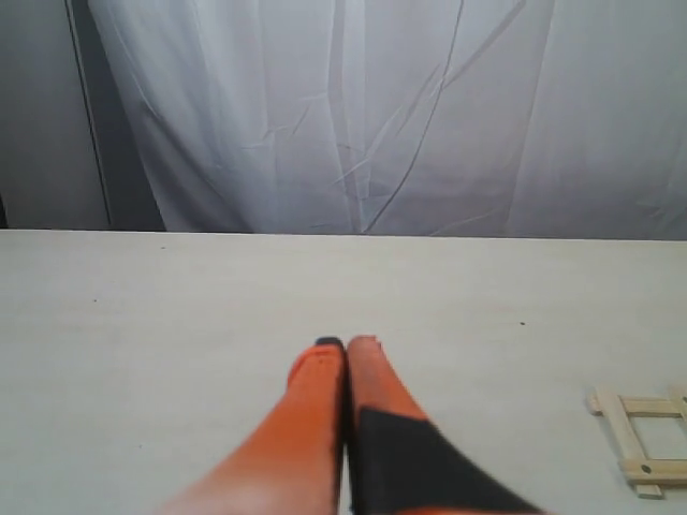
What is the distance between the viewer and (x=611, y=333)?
1.983 feet

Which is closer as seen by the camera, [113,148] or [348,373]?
[348,373]

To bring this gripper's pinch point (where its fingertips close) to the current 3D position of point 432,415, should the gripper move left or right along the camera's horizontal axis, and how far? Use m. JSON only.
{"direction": "right", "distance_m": 0.080}

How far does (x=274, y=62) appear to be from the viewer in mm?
783

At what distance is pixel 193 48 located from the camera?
2.605 feet

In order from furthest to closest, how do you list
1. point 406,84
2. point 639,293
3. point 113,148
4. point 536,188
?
1. point 113,148
2. point 536,188
3. point 406,84
4. point 639,293

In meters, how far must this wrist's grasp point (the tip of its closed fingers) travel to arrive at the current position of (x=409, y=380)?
0.422

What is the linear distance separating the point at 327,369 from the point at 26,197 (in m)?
1.029

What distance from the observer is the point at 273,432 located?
78 millimetres

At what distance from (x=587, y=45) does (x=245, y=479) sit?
33.17 inches

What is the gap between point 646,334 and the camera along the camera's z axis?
23.86 inches

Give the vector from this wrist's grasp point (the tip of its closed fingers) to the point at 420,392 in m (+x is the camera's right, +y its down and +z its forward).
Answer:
(0.073, 0.120, 0.388)

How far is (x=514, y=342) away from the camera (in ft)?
1.903

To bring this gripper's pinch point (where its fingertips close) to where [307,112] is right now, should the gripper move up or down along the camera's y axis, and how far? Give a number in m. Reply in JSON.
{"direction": "up", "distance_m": 0.221}

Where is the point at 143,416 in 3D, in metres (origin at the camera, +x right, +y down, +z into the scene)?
(-0.174, 0.160, 0.467)

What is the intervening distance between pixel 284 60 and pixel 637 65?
514 mm

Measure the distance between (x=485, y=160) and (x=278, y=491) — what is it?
84.6cm

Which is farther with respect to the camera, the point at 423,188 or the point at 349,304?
the point at 423,188

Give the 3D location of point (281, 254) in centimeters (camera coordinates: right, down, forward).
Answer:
(-8.1, 2.8, 70.9)

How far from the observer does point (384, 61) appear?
778 millimetres

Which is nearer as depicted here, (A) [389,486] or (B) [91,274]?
(A) [389,486]

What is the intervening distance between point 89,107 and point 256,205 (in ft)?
1.145

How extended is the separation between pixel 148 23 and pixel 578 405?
757 mm

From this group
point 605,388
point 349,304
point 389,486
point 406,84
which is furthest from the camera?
point 406,84

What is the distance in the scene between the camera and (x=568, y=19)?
0.746m

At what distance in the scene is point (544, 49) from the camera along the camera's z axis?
76.9 centimetres

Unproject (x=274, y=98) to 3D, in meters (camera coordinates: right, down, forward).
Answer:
(-0.104, -0.208, 0.811)
